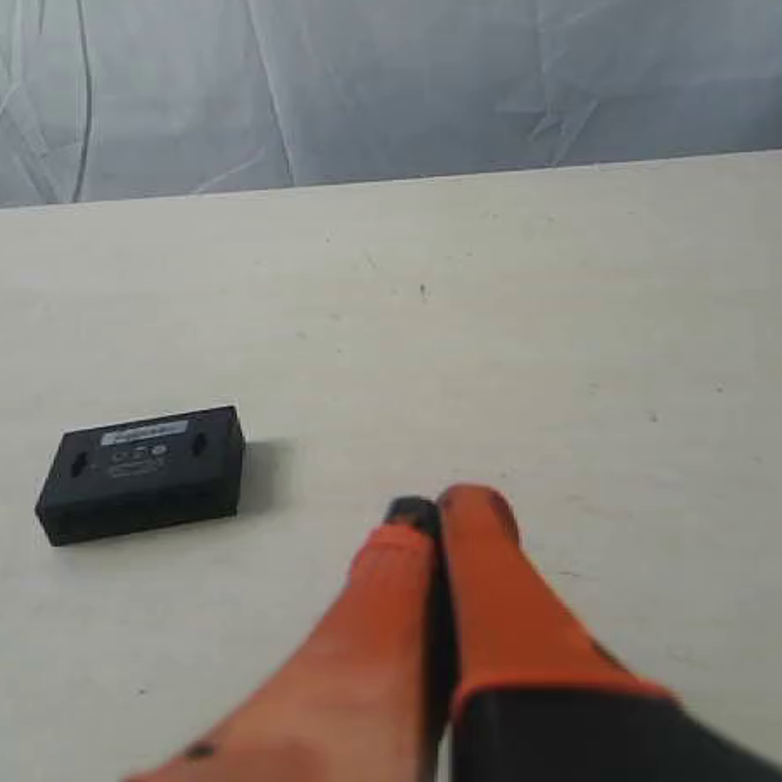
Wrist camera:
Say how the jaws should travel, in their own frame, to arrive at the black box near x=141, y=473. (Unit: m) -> left 0.130 / down 0.120 / forward 0.240
